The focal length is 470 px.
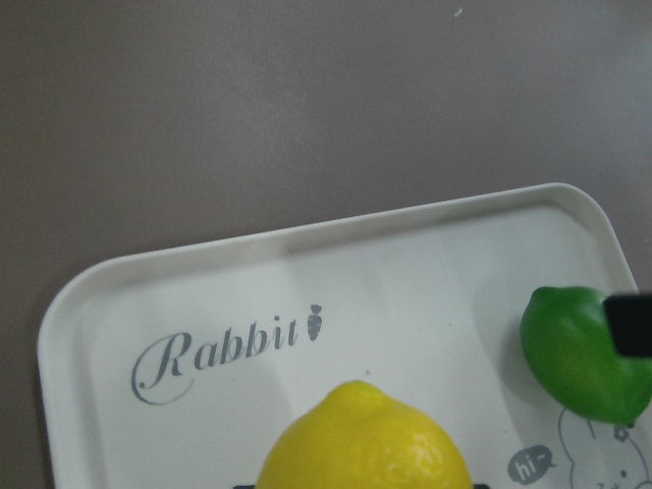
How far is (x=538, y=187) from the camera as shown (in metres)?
0.285

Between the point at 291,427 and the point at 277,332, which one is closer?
the point at 291,427

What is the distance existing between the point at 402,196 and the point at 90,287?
0.163 m

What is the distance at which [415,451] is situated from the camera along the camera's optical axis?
124mm

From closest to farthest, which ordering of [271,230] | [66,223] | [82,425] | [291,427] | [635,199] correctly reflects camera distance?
[291,427] → [82,425] → [66,223] → [271,230] → [635,199]

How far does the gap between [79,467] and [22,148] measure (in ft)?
0.452

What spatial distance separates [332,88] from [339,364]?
6.05 inches

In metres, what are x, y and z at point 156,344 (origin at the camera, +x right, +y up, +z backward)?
(-0.073, -0.042, -0.202)

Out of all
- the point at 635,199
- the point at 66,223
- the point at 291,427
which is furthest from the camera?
the point at 635,199

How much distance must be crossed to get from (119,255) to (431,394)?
16.1 centimetres

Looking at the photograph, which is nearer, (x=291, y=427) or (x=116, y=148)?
(x=291, y=427)

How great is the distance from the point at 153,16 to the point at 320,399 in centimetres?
21.3

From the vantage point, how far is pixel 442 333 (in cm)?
24.6

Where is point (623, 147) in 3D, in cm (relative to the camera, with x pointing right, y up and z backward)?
(21.0, 7.1, -33.4)

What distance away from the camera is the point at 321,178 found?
252 mm

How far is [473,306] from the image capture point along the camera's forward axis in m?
0.256

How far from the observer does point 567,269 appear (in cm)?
28.4

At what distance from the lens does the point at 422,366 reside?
0.776 feet

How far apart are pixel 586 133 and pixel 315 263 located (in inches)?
8.76

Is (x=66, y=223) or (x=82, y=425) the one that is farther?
(x=66, y=223)

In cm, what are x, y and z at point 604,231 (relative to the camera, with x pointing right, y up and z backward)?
(17.1, 1.0, -29.0)

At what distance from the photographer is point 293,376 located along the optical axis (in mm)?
216

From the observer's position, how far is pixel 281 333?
220mm
